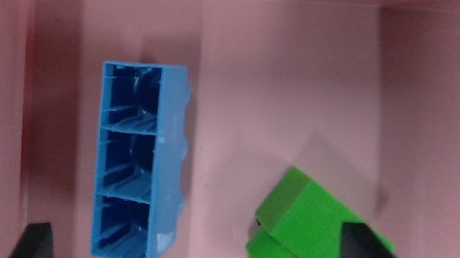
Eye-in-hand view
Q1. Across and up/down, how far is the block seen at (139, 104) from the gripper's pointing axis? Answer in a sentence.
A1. Shift 2.7cm to the left and 2.1cm up.

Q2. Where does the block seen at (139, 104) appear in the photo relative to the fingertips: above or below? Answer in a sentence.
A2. In the photo, the block seen at (139, 104) is above the fingertips.

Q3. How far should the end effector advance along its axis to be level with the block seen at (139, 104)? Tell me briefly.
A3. Close to 10.6cm.

